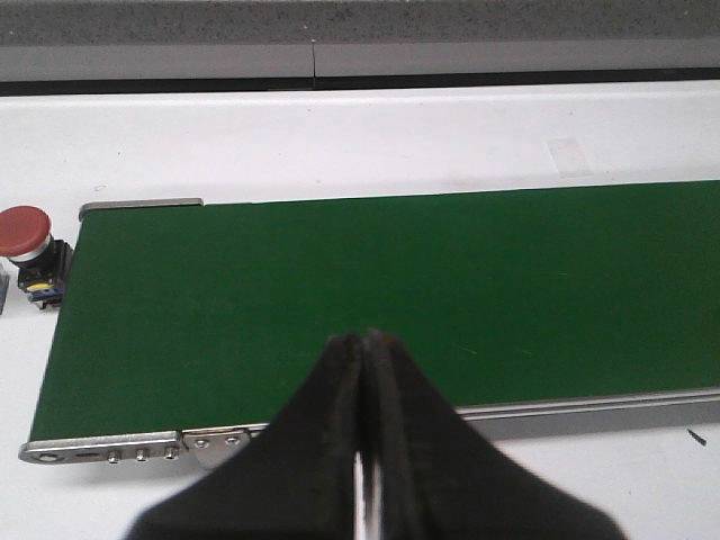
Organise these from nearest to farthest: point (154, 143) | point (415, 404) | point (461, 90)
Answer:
point (415, 404)
point (154, 143)
point (461, 90)

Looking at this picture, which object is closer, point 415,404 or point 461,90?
point 415,404

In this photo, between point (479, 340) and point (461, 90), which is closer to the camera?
point (479, 340)

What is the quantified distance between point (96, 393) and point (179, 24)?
319mm

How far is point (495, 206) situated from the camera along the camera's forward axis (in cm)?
37.6

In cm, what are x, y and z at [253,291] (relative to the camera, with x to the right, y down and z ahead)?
(-6.5, 2.8, 33.2)

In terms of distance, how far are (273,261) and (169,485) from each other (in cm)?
14.7

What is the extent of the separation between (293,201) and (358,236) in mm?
52

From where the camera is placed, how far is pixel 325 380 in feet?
0.30

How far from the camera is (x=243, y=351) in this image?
0.31m

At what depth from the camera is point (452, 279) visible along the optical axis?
13.44 inches

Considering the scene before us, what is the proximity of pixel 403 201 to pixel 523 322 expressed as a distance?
0.11m

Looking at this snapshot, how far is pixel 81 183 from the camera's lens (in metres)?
0.46

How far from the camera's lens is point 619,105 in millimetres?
538

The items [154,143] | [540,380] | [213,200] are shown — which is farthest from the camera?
[154,143]

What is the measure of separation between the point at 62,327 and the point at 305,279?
0.455 feet

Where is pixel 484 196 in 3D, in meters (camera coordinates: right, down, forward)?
(0.085, -0.034, 0.380)

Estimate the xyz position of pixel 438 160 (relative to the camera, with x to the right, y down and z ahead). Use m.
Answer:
(0.069, -0.075, 0.490)

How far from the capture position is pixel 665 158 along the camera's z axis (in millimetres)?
500

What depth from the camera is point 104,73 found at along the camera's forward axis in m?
0.52

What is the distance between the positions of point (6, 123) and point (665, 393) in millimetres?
552

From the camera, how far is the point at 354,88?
541 mm

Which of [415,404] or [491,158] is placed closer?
[415,404]
